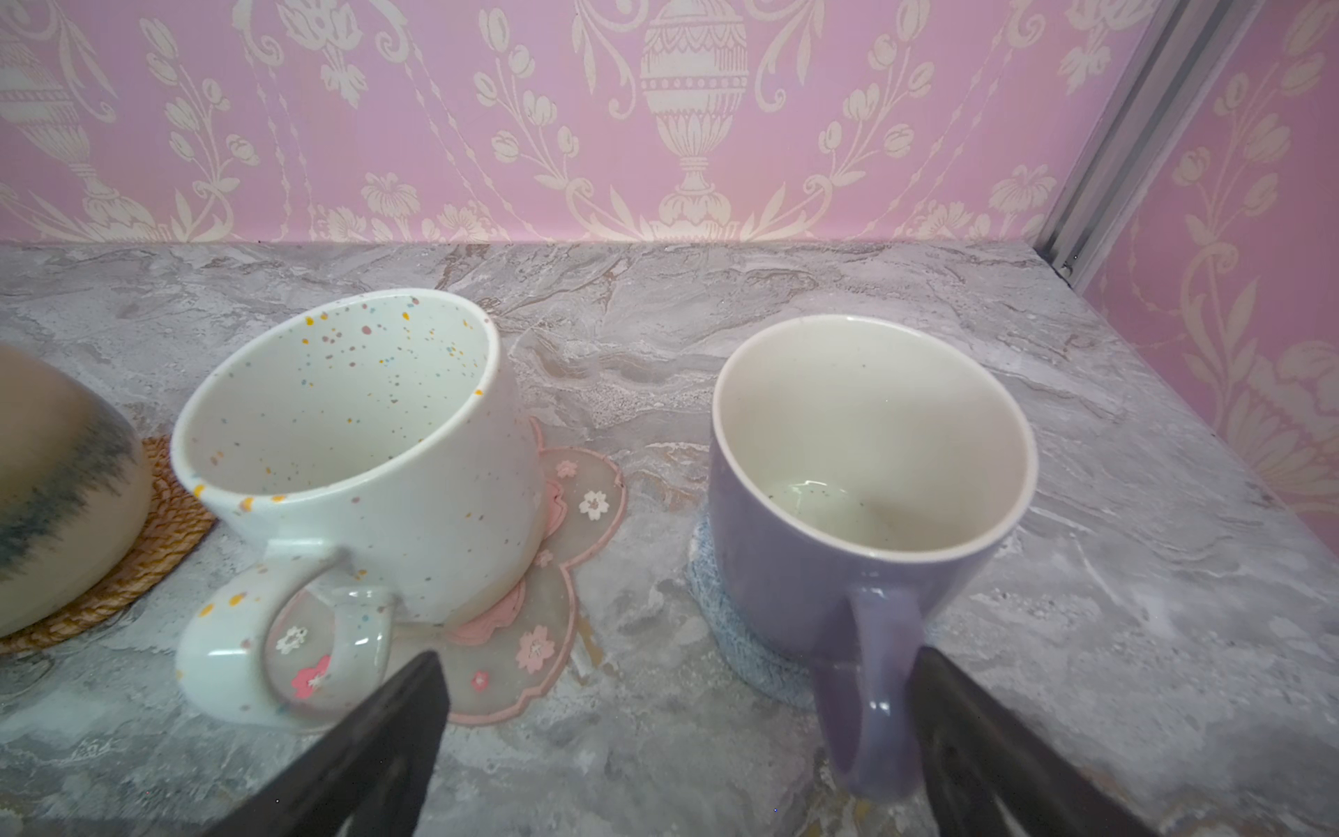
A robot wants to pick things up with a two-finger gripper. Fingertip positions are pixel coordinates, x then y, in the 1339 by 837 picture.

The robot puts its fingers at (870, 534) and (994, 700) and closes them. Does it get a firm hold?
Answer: Yes

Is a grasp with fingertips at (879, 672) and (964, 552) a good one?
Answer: No

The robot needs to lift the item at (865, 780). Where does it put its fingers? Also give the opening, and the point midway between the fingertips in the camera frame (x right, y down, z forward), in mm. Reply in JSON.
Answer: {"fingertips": [[679, 459], [942, 672]], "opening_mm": 89, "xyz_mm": [34, 37, 137]}

